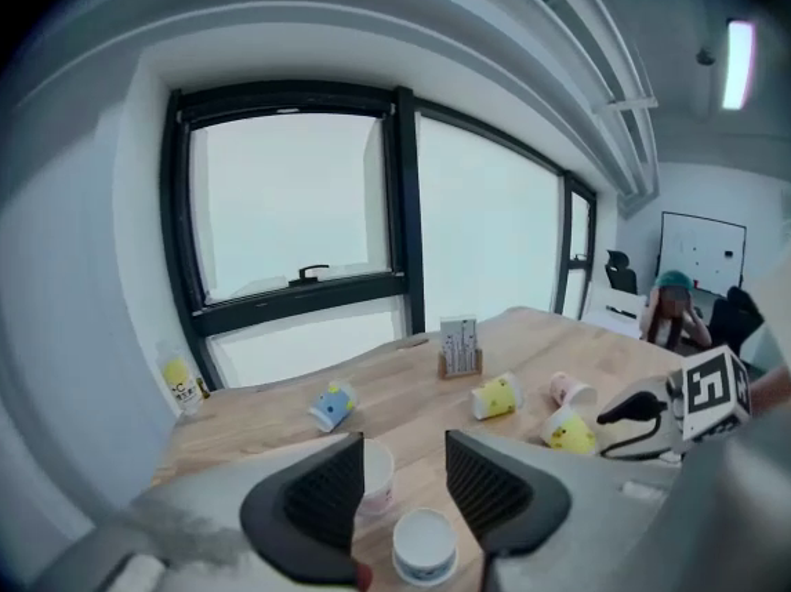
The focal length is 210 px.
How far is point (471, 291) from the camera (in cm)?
117.8
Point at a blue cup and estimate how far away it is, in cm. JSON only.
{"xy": [336, 400], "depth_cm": 34.7}
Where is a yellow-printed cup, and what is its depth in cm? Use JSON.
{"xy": [499, 396], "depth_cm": 33.0}
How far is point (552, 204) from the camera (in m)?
1.393
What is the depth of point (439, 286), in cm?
105.8
